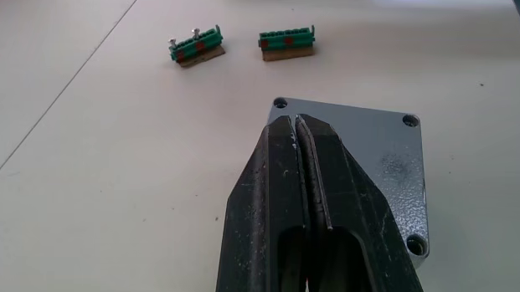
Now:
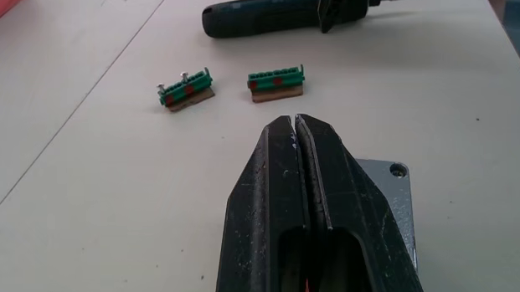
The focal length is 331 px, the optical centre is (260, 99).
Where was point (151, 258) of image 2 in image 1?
[167, 202]
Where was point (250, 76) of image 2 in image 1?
[261, 35]
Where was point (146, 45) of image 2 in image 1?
[155, 2]
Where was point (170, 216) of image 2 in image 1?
[184, 165]
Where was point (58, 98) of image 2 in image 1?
[67, 51]
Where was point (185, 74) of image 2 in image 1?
[196, 31]
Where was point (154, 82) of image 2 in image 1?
[166, 37]
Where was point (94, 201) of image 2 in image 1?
[109, 149]
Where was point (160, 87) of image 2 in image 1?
[171, 42]
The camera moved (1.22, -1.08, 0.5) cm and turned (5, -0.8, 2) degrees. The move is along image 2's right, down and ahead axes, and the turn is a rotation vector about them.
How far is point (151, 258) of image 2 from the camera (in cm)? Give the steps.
In image 1: (167, 202)
Lens distortion: small
Corrected for the turn = (167, 202) rotated by (-5, 0.8, -2) degrees = (173, 237)
Shift in x = 173 - 151 = 22 px
Pixels from centre = 173 - 260 = -87 px
Depth = (focal length * move right - pixels from centre * move ahead) / shift = (331 * 1.22 - (-87) * 0.5) / 22 = (403.82 - (-43.5)) / 22 = 447.32 / 22 = 20.3 cm
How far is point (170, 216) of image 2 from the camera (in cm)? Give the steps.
In image 1: (184, 165)
Lens distortion: small
Corrected for the turn = (184, 165) rotated by (-5, 0.8, -2) degrees = (190, 198)
Shift in x = 190 - 170 = 20 px
Pixels from centre = 190 - 260 = -70 px
Depth = (focal length * move right - pixels from centre * move ahead) / shift = (331 * 1.22 - (-70) * 0.5) / 20 = (403.82 - (-35)) / 20 = 438.82 / 20 = 21.9 cm
